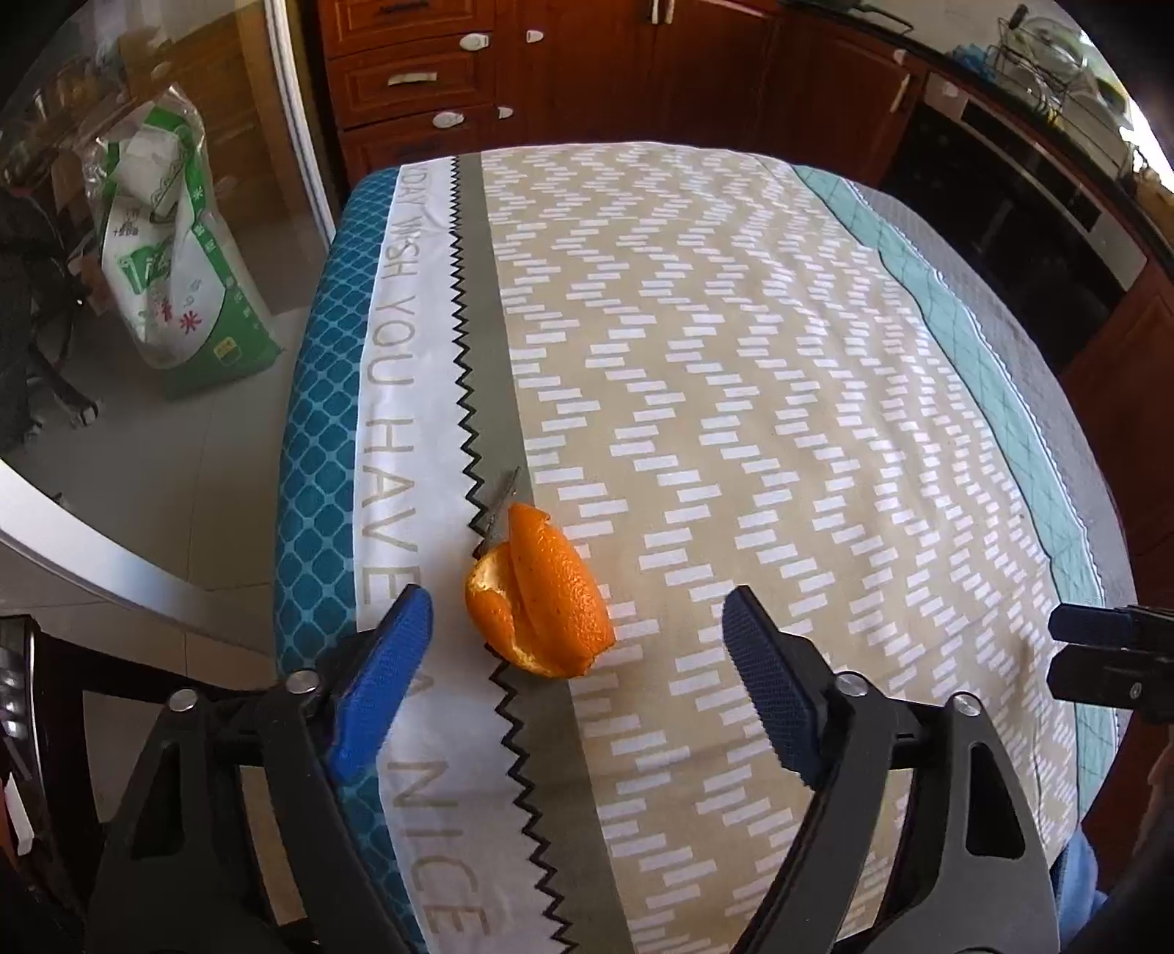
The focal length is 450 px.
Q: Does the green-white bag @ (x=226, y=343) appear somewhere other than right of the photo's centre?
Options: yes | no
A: yes
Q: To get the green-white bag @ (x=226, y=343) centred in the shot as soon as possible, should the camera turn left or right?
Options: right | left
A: left
